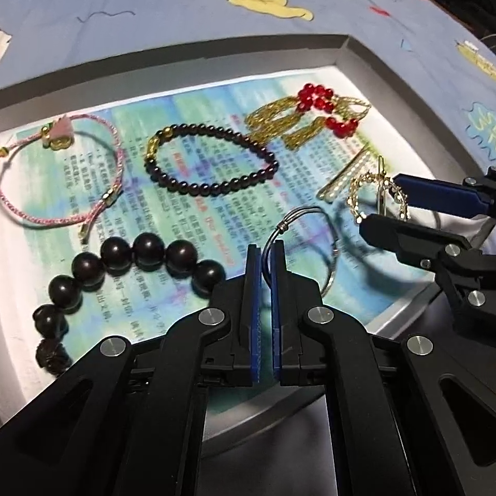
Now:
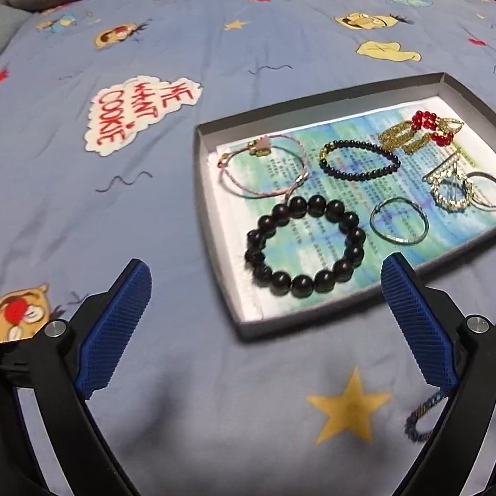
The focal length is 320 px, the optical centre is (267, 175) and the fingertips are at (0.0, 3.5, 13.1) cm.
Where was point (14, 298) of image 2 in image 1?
out of view
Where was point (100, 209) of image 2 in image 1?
out of view
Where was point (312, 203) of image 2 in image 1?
[139, 249]
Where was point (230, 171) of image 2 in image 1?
[9, 177]
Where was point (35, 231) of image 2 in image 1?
out of view
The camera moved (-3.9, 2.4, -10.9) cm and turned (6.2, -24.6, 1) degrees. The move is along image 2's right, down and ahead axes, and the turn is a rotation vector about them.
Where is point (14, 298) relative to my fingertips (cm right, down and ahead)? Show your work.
In image 1: out of view, so can't triangulate
Depth by eye ≈ 19.3 cm
Right of the camera ≈ -21.6 cm
Down from the camera ≈ 10.5 cm
From the fingertips = (right, down, depth) - fingertips = (-21.6, 10.5, 19.3) - (0.0, 3.5, 13.1) = (-21.6, 7.0, 6.2) cm
Between the fingers? no
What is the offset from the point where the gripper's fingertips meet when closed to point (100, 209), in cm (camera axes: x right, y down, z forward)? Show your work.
In image 1: out of view, so can't triangulate
Depth by eye ≈ 26.1 cm
Right of the camera ≈ -15.2 cm
Down from the camera ≈ 3.1 cm
From the fingertips = (right, down, depth) - fingertips = (-15.2, 3.1, 26.1) - (0.0, 3.5, 13.1) = (-15.2, -0.4, 13.0) cm
Between the fingers? no
